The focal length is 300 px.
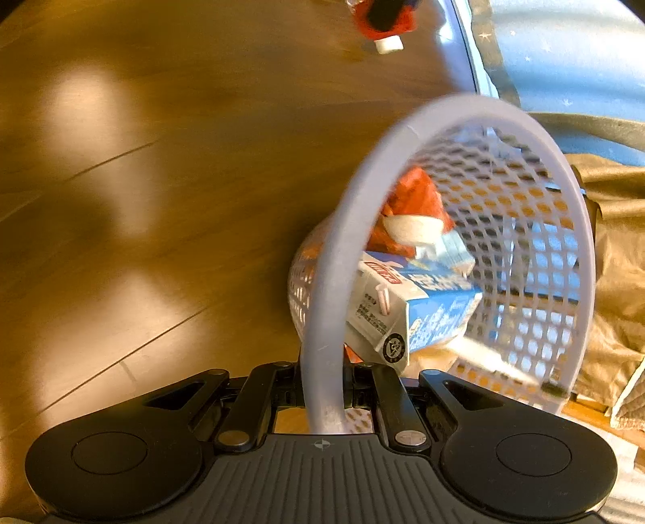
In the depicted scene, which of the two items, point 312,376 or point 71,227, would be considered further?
point 71,227

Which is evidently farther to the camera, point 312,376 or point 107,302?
point 107,302

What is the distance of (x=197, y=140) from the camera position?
0.198 meters

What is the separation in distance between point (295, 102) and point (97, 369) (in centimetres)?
26.3

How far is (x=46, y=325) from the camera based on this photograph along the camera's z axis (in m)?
0.146

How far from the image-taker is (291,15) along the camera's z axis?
22.6 cm

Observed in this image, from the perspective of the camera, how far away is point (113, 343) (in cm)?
17.6

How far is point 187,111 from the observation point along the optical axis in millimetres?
189

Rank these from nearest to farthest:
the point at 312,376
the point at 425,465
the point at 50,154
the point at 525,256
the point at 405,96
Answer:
the point at 425,465 → the point at 312,376 → the point at 50,154 → the point at 525,256 → the point at 405,96

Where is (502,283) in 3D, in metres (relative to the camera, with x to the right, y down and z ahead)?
(0.173, 0.005, 0.217)

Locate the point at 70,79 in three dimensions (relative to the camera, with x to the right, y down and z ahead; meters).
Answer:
(-0.146, -0.129, 0.129)

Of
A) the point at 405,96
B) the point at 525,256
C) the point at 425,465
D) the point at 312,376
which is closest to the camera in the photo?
the point at 425,465

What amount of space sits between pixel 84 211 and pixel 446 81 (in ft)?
1.934

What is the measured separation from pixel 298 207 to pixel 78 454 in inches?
9.55

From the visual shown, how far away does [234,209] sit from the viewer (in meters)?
0.224

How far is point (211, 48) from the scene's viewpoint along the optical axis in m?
0.188

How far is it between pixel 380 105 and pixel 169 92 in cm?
24.9

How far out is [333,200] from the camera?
0.937ft

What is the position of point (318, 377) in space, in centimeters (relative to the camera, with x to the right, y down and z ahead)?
(0.7, 2.9, 8.8)

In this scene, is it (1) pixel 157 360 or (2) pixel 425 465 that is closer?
(2) pixel 425 465

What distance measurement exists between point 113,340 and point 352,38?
38.7 cm

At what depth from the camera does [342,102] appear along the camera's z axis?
0.918ft

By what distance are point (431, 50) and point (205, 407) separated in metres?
0.606
